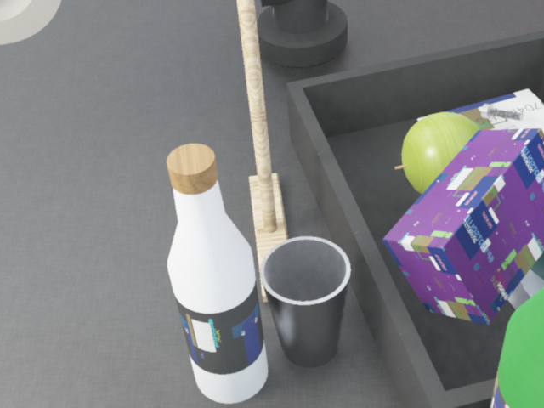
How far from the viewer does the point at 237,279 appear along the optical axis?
53.6 cm

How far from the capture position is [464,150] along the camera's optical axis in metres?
0.62

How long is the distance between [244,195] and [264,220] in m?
0.07

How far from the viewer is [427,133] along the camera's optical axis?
69.8cm

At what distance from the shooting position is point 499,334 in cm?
65.2

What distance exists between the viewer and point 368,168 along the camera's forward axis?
2.667ft

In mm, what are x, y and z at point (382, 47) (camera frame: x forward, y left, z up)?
(979, -137, 195)

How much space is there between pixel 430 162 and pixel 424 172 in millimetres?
12

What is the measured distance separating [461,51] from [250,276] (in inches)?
16.09

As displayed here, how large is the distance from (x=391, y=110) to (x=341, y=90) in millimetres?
68

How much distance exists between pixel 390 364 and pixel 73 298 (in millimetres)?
295

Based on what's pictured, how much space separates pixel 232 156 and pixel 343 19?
24.8cm

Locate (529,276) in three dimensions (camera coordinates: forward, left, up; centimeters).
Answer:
(65.1, -21.3, -6.0)

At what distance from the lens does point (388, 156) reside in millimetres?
824

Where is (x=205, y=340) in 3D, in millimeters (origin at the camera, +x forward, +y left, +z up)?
(572, 49, -99)

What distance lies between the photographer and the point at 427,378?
1.782ft

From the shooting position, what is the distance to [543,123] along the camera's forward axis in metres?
0.80

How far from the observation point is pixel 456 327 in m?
0.66
